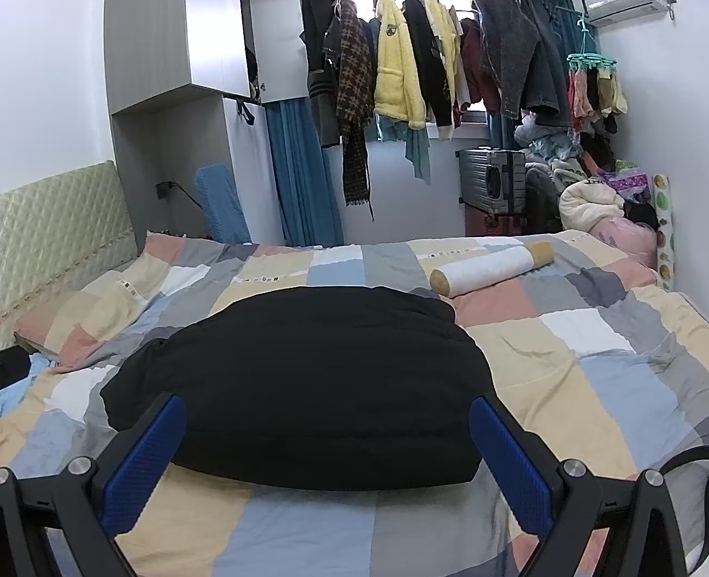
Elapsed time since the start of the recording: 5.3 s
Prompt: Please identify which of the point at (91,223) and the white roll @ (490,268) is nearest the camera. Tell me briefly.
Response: The closer one is the white roll @ (490,268).

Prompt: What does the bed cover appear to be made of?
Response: It appears to be made of fabric.

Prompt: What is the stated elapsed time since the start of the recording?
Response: 5.3 s

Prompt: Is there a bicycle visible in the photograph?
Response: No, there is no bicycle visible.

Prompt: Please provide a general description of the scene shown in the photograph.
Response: The photograph shows a bedroom in which a dark, folded, padded item lies on a bed with a multicoloured patchwork-patterned cover, near a white roll. Two gripper arms with blue pads extend in from the lower edges of the view. In the background, clothes hang near a window, with cabinets on the left and luggage and piled belongings on the right.

